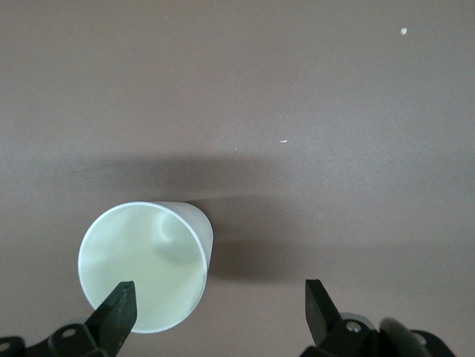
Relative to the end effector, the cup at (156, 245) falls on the left.
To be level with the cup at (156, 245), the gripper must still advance 3.1in.
